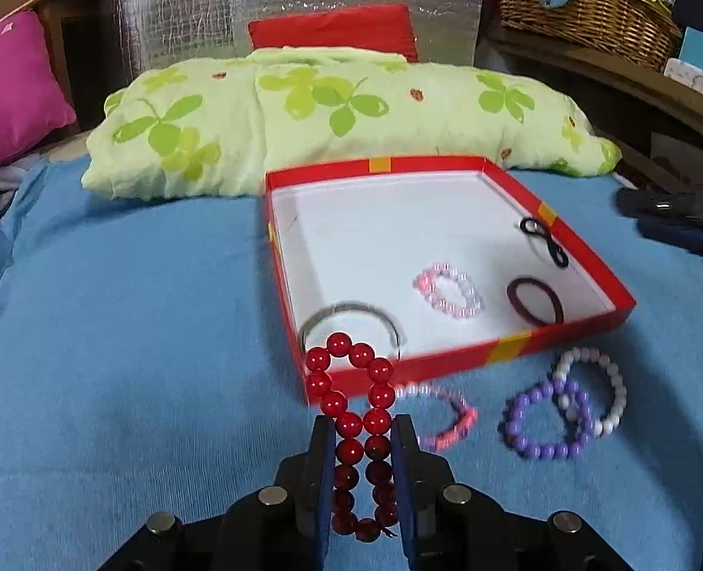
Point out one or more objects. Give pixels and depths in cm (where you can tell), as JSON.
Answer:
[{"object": "red bead bracelet", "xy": [355, 395]}, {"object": "blue cloth", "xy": [121, 341], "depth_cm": 23.3}, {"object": "red box", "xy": [483, 356], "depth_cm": 20.5}]

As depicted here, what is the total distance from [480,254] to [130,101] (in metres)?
0.454

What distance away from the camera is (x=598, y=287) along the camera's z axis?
0.270 meters

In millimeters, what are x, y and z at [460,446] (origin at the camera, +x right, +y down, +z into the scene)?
(60, 87, 180)

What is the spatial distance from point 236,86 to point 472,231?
0.319 m

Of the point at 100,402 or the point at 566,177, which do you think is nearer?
the point at 100,402

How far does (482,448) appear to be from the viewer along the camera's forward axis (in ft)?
0.583

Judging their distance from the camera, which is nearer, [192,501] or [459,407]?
[192,501]

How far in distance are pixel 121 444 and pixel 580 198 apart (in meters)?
0.579

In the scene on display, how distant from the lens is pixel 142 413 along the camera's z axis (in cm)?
19.0

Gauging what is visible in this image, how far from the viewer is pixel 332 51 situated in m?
0.665

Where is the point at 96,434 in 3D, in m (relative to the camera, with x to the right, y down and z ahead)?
(-0.163, 0.088, 0.175)

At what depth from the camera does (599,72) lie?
550mm

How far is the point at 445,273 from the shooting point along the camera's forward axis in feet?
0.919

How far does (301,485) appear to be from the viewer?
0.076 meters

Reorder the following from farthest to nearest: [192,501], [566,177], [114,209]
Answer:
1. [566,177]
2. [114,209]
3. [192,501]

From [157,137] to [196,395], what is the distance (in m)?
0.297

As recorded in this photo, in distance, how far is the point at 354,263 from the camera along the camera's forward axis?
29.1 cm
